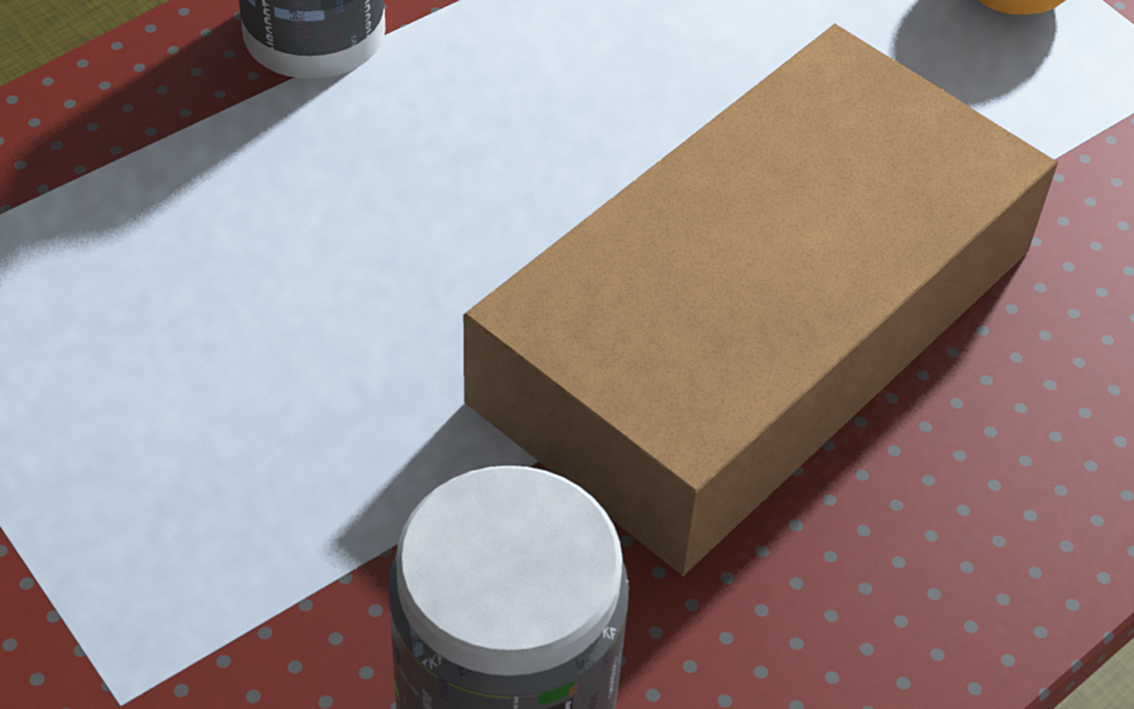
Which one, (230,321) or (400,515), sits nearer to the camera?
(400,515)

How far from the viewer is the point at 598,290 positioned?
2.655 ft

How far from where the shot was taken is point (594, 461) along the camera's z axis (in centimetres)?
79.4

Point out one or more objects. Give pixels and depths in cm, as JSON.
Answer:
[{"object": "box", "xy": [752, 291], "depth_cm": 81.2}]

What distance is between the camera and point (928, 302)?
2.749 feet

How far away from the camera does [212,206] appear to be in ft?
2.988

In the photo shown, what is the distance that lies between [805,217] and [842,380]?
0.244ft

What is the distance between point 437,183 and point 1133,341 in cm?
32.2

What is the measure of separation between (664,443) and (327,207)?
23.3cm

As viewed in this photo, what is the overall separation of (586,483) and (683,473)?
0.066 meters

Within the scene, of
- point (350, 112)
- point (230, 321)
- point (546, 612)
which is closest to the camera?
point (546, 612)

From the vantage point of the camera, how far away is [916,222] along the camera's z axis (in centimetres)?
83.8

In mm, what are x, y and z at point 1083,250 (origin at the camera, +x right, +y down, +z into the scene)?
(236, -48, 914)

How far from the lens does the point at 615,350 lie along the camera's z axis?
0.790 m

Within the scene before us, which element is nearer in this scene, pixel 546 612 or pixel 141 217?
pixel 546 612

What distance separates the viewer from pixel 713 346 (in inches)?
31.23

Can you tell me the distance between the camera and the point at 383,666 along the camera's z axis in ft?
2.522

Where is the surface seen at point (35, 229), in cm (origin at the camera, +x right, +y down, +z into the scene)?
(-23.9, -5.6, 89.8)
